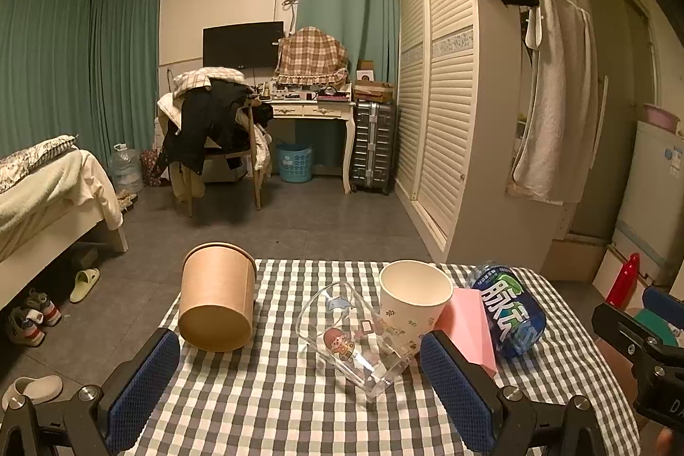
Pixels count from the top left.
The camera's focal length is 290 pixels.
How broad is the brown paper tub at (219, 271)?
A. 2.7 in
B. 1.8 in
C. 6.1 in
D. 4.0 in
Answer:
A.
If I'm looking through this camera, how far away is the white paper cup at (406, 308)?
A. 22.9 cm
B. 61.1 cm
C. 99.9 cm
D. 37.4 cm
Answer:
A.
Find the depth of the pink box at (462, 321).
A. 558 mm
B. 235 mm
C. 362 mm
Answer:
B.
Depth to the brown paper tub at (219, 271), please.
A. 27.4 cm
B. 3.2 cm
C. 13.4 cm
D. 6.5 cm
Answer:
A.
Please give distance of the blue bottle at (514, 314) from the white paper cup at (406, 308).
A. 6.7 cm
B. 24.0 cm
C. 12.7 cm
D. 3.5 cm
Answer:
C.
